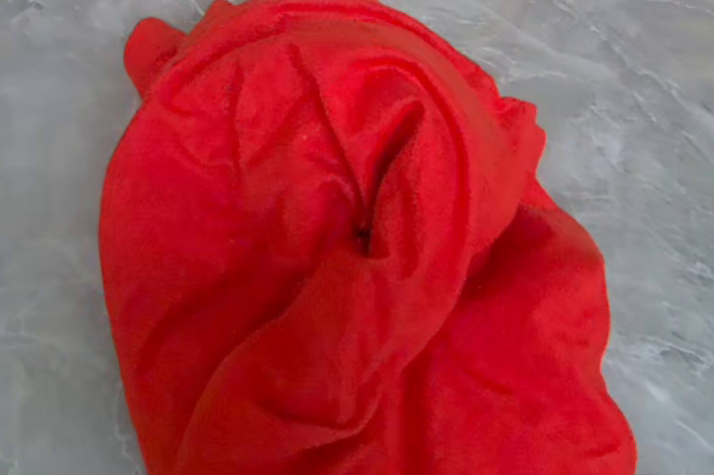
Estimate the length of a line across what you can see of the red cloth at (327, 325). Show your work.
Real span ≈ 18.2 cm
Endpoints: (124, 378), (599, 255)
Span in the image = √((599 - 124)² + (378 - 255)²) = 491 px
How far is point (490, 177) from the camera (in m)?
0.234
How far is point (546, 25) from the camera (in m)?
0.397
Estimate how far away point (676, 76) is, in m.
0.383
